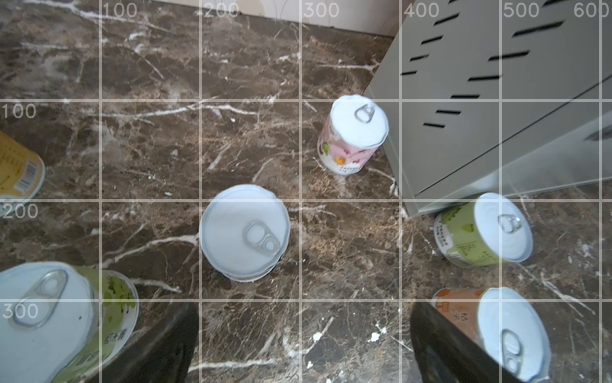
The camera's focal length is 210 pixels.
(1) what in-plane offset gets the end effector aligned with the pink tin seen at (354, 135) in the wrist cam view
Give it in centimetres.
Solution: Right: 6.2cm and up: 3.0cm
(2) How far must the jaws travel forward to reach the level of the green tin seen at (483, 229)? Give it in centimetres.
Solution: 13.0cm
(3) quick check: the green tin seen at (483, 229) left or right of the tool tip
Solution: Right
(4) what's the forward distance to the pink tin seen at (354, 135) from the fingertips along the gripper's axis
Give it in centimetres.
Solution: 18.7cm
